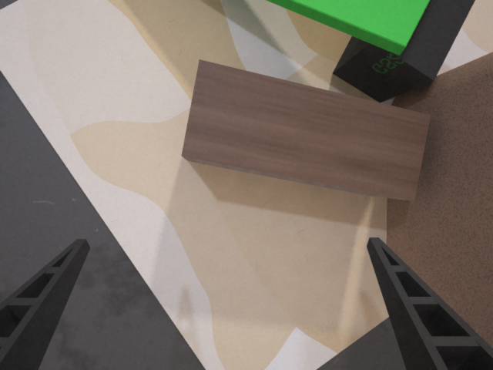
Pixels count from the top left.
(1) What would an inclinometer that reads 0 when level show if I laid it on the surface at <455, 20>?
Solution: 0 degrees
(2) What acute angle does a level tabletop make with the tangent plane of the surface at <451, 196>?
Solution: 90 degrees
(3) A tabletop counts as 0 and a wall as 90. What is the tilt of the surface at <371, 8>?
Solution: 16 degrees
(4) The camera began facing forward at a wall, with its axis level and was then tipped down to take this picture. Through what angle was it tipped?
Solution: 82 degrees
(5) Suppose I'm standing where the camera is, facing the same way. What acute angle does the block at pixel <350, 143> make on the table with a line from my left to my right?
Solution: 11 degrees
